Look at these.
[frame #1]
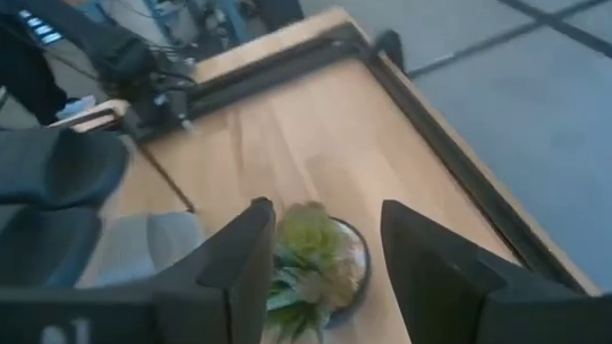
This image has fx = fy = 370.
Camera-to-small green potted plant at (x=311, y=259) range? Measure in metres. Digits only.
0.304
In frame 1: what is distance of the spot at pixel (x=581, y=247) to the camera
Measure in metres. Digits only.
1.157
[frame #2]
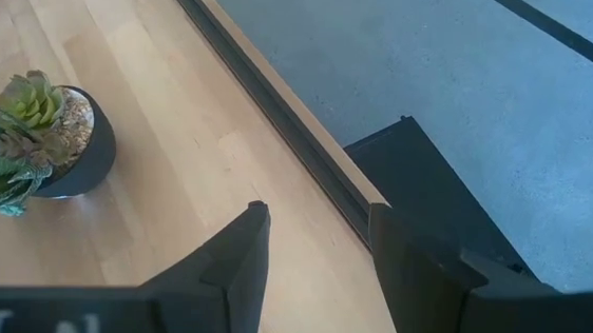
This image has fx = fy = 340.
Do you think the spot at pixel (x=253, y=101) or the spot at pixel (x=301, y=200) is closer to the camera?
spot at pixel (x=301, y=200)
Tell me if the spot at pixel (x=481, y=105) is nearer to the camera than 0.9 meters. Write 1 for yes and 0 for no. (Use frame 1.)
0
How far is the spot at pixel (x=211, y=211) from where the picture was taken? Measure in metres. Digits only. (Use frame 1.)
0.486
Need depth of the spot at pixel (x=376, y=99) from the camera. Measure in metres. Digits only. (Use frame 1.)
0.541
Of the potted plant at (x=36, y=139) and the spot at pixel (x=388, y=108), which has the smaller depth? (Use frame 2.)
potted plant at (x=36, y=139)
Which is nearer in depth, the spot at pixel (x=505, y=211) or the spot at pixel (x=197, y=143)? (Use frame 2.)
spot at pixel (x=197, y=143)
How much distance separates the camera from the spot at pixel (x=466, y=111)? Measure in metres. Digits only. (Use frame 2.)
1.302
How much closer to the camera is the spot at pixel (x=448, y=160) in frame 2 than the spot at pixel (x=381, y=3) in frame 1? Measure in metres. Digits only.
1.334
